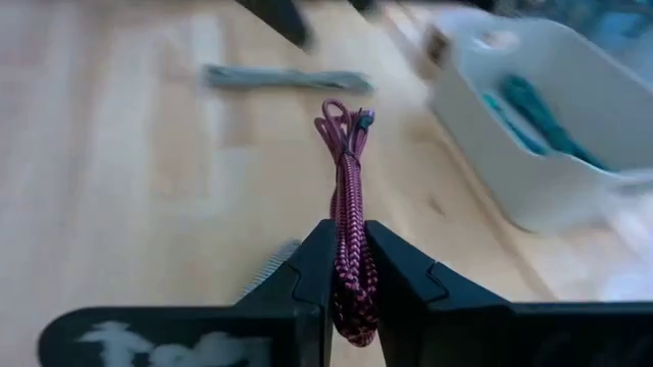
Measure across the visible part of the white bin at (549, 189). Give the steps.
True size ≈ 16.3 cm
Edges: (472, 166), (619, 65)
Apparent size = √((619 - 472)² + (166 - 65)²) = 178 px
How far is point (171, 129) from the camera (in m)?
0.278
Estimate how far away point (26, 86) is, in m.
0.285
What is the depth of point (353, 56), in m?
0.393
